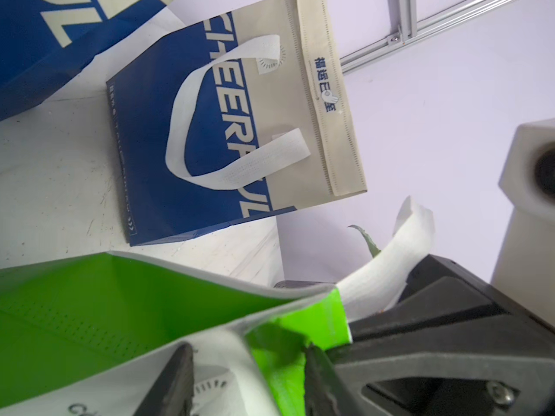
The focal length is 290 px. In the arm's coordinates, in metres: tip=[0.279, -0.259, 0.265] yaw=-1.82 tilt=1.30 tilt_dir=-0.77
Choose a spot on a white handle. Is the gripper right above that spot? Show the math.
White handle: pixel (286, 150)
Where the gripper would land: (252, 363)
Offset right in the picture: about 0.097 m
Offset up in the picture: about 0.159 m
Picture right, in the arm's axes = (cos(yaw), sin(yaw)) = (cos(-1.82), sin(-1.82)) = (-0.247, -0.969)
Picture up, in the arm's axes = (-sin(yaw), cos(yaw)) = (0.969, -0.247)
Move = offset right * picture right + offset up * picture up = 0.097 * (-0.247, -0.969) + 0.159 * (0.969, -0.247) = (0.130, -0.133) m
Target = tip + move = (0.279, -0.259) + (0.130, -0.133) = (0.409, -0.392) m
Distance to move = sqrt(0.130^2 + (-0.133)^2) = 0.186 m
Lined up (within 0.02 m)? 0.186 >= 0.02, so no
